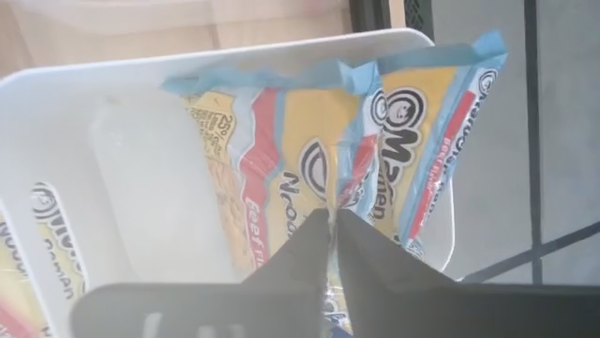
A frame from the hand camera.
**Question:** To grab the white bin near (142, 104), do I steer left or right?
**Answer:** left

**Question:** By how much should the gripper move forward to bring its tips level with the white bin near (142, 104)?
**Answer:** 8.7 centimeters

